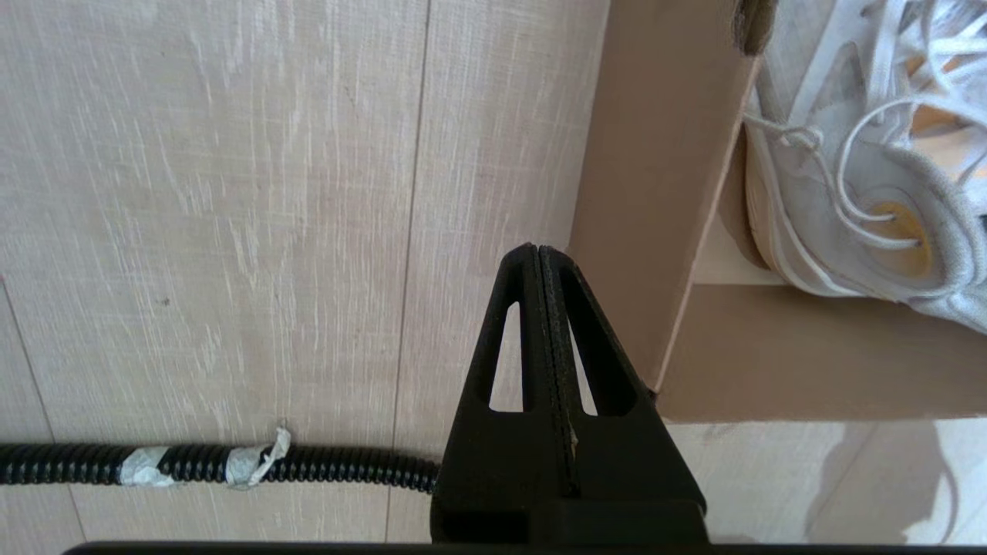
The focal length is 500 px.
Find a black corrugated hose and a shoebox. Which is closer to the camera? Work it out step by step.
Black corrugated hose: pixel (35, 463), depth: about 28.4 cm
Shoebox: pixel (749, 349), depth: about 22.4 cm
Depths: 22.4 < 28.4
Closer to the camera: shoebox
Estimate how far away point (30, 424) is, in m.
0.293
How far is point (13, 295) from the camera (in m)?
0.259
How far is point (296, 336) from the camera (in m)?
0.288
